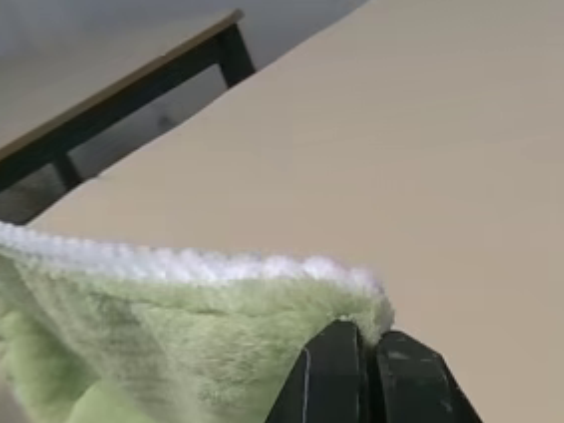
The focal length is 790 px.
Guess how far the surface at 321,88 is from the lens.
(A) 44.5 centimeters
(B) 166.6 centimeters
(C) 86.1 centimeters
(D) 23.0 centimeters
(C)
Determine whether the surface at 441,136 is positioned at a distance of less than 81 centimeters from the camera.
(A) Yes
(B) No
(A)
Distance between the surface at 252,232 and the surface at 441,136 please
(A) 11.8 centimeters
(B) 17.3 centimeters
(B)
